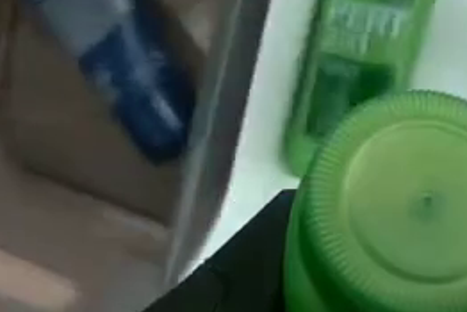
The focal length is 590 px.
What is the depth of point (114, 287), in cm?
26.2
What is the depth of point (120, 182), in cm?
25.1
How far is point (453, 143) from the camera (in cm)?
6.4
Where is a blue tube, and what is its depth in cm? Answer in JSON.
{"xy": [100, 9], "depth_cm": 21.9}
